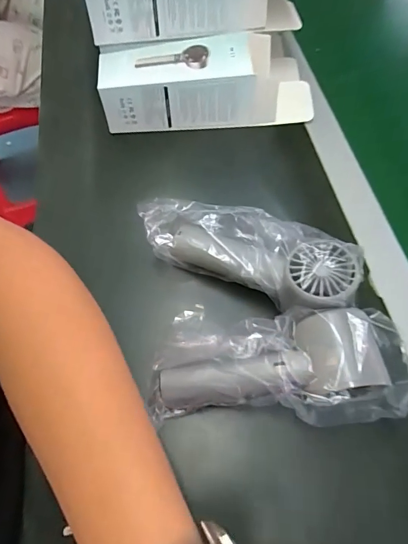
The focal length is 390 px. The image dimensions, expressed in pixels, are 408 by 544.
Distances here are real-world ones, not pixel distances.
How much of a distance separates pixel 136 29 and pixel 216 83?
103mm

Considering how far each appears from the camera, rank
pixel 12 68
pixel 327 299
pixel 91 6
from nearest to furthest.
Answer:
pixel 327 299, pixel 91 6, pixel 12 68

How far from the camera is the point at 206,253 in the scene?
330 mm

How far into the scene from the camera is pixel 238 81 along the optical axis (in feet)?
1.36

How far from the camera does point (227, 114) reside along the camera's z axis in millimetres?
439

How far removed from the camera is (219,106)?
43.1 centimetres

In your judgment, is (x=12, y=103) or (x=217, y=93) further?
(x=12, y=103)

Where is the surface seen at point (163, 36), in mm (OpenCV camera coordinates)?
(-45, -258, 429)

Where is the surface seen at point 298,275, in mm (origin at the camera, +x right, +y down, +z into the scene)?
(71, 3, 294)

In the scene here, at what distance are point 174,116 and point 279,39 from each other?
0.23 metres

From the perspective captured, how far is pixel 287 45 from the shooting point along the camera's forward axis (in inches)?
21.58

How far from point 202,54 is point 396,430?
1.301ft

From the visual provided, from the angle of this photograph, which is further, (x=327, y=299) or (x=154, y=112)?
(x=154, y=112)

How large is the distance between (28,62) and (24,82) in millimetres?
45

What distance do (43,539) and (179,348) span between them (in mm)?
153

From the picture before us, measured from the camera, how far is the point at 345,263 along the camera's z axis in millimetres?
289

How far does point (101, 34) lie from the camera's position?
41.8cm

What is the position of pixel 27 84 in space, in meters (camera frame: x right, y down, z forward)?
(-0.381, -0.405, 0.848)

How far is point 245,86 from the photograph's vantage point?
1.374 ft

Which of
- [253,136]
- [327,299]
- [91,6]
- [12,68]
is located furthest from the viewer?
[12,68]

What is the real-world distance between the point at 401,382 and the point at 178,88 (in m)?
0.34

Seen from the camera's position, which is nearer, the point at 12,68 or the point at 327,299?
the point at 327,299

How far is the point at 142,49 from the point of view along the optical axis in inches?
16.47
